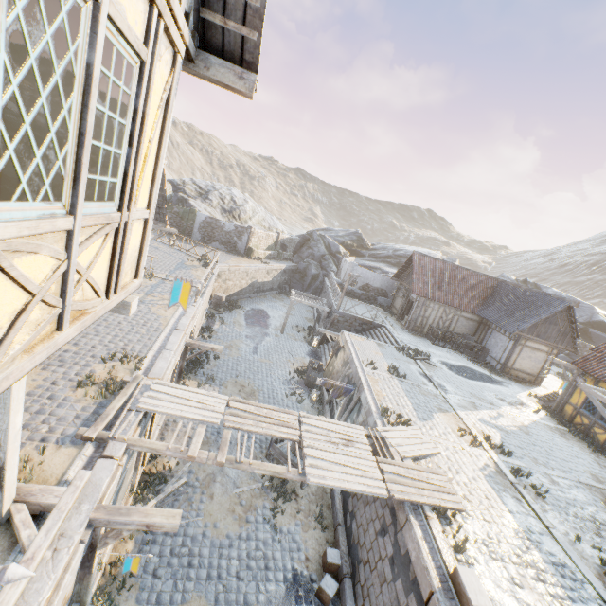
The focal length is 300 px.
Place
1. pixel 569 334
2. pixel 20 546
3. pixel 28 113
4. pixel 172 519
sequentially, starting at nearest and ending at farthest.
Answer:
1. pixel 28 113
2. pixel 20 546
3. pixel 172 519
4. pixel 569 334

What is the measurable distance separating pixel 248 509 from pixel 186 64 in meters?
11.1

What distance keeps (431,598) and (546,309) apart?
20.0 metres

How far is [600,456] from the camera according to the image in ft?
43.8

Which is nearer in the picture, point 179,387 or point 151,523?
point 151,523

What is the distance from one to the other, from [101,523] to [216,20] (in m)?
7.48

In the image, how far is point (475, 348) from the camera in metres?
22.2

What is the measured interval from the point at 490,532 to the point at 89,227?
33.1 ft

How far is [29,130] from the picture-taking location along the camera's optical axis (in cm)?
165

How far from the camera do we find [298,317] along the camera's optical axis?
29.4m

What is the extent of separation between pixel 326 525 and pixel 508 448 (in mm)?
7452

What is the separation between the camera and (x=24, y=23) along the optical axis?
1.45 metres

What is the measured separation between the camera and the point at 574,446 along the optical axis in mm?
13492

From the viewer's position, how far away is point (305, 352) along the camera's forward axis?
72.6 ft

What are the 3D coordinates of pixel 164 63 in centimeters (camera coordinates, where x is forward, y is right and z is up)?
(323, -148, 255)

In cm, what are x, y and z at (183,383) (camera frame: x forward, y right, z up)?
(1413, -559, -378)

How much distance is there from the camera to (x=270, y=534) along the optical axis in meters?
8.98

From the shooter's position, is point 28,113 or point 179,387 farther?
point 179,387

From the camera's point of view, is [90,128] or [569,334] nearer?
[90,128]

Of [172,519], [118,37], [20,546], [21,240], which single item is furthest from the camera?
[172,519]

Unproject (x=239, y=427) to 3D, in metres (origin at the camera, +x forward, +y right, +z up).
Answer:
(7.61, -1.61, -3.13)

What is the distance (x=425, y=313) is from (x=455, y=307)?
2.30 metres

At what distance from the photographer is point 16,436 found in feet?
14.1
